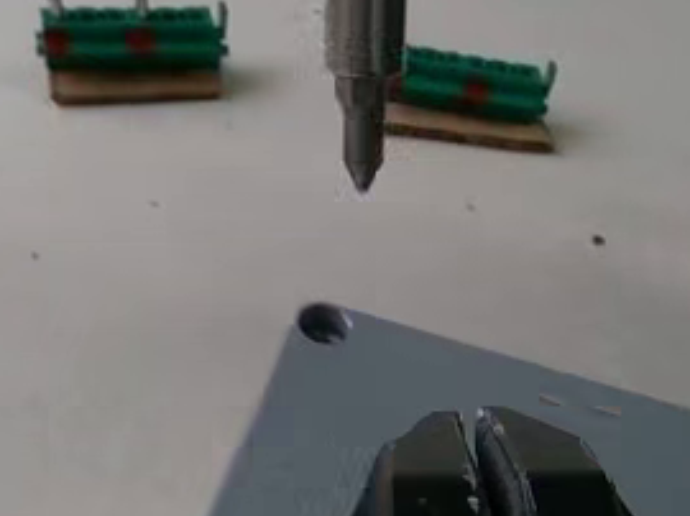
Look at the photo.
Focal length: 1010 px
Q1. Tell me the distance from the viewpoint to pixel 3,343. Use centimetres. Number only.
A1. 20.3

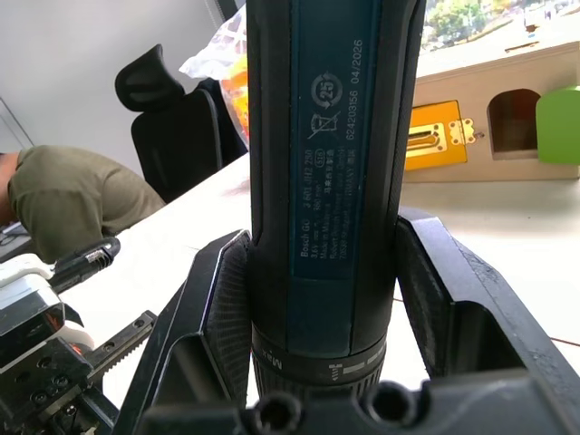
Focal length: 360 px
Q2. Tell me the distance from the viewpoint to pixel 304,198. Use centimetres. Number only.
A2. 7.1

